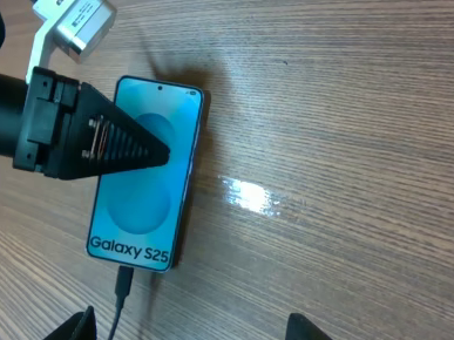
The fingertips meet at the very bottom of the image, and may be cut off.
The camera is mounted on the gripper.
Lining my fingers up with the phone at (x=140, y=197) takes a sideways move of 40 mm left.
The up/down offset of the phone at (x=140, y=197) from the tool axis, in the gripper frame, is 56 mm down.
